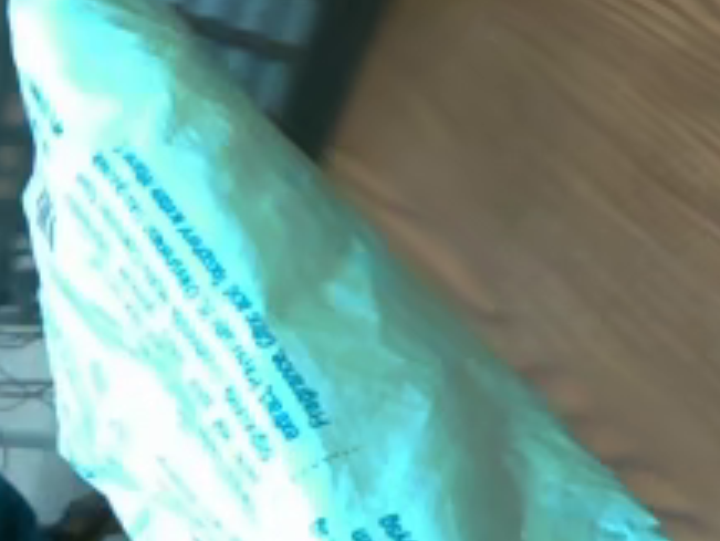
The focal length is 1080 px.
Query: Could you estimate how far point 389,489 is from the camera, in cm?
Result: 8.3cm.
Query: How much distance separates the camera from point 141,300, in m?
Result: Its depth is about 0.101m.
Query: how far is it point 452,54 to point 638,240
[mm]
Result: approx 153mm
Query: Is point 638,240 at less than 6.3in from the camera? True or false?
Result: false
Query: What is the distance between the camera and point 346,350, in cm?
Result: Maybe 9.0cm.
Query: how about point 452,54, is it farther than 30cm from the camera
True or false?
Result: true
